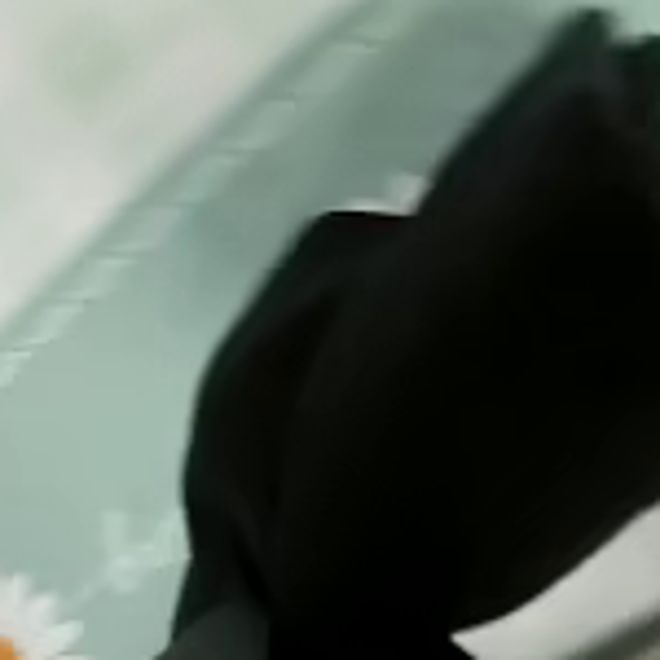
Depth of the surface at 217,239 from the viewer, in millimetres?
The camera is 488 mm from the surface at 217,239.
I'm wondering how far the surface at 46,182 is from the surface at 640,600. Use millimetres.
Around 351 mm, point to point.
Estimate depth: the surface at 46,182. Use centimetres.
Looks like 50.1 cm.
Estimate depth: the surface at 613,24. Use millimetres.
That's 433 mm.
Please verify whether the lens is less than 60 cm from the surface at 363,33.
yes
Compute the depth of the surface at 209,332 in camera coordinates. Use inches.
I'd say 19.5 in.
